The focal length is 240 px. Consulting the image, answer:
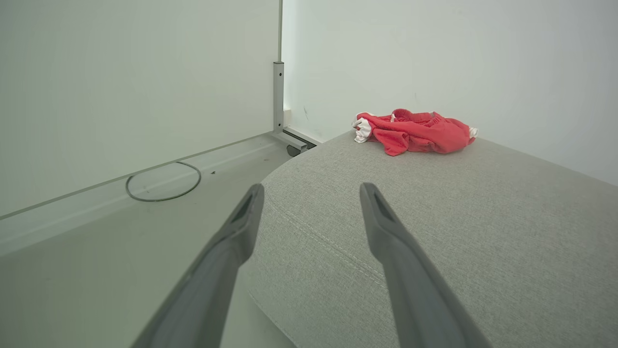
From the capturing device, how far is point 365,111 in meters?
0.872

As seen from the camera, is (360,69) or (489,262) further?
(360,69)

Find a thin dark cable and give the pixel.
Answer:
(164, 195)

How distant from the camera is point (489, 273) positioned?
23.3 centimetres

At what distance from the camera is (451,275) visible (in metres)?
0.236

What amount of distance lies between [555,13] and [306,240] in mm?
758

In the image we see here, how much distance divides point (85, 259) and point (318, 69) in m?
0.954

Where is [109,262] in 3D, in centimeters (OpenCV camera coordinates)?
(-47.8, 18.8, 54.1)

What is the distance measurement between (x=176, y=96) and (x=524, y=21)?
0.959 meters

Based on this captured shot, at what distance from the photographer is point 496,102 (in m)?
0.618

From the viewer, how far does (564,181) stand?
35.7cm

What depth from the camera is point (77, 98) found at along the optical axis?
1.792 feet

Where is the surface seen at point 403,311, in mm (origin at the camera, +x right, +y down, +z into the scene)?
(26, 35, 63)

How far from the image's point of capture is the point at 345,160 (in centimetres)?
39.2

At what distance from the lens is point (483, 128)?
0.657m

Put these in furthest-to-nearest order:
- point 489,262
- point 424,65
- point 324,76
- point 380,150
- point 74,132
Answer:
1. point 324,76
2. point 424,65
3. point 74,132
4. point 380,150
5. point 489,262

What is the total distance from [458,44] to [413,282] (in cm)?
80.0
